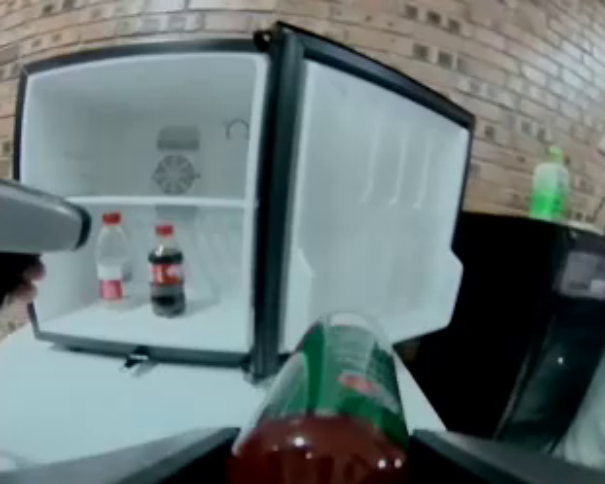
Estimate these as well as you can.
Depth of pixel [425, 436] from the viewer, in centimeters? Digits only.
6.9

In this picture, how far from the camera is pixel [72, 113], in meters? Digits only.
0.459

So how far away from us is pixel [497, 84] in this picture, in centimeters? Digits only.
76.2

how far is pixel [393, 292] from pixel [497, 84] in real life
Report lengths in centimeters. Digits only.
77.0

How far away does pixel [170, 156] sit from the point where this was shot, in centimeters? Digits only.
57.5

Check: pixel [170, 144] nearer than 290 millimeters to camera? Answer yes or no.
no

